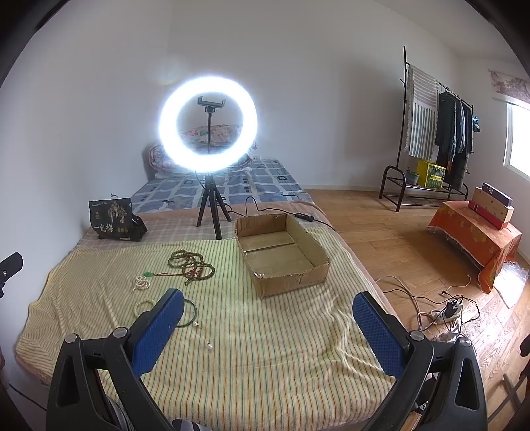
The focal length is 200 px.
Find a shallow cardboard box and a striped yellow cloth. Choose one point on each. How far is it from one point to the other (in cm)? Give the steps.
Shallow cardboard box: pixel (284, 259), depth ≈ 52.1 cm
Striped yellow cloth: pixel (290, 361), depth ≈ 29.0 cm
Difference across the image ≈ 14.4 cm
Depth difference = 52.1 - 29.0 = 23.1 cm
Distance = sqrt(difference across the image^2 + depth difference^2) = sqrt(14.4^2 + 23.1^2) = 27.2 cm
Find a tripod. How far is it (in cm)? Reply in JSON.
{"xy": [210, 193], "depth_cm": 59.0}
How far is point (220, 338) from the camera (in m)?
0.327
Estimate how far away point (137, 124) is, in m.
1.006
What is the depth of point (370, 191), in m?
2.093
